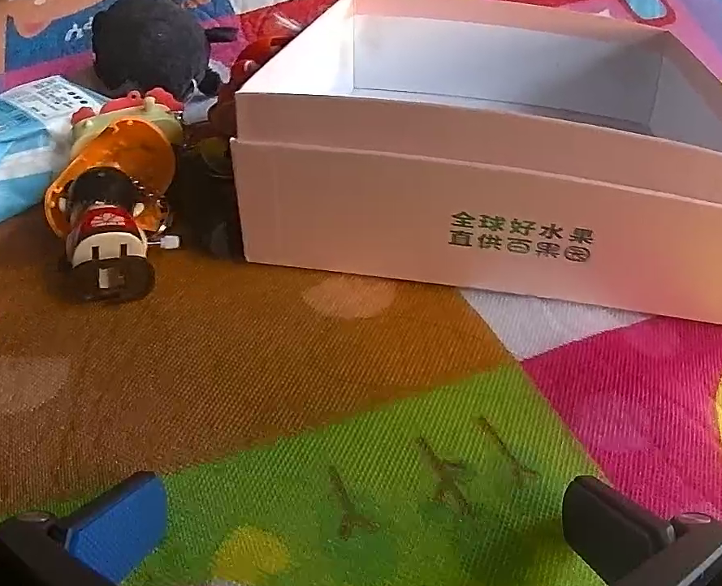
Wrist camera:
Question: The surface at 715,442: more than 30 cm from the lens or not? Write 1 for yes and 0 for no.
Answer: 0

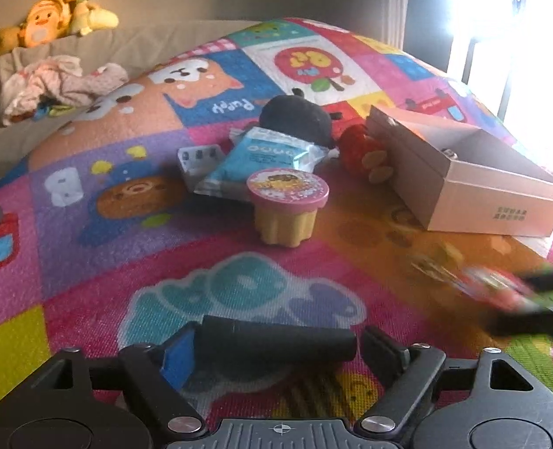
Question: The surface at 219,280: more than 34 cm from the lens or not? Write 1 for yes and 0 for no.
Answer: 0

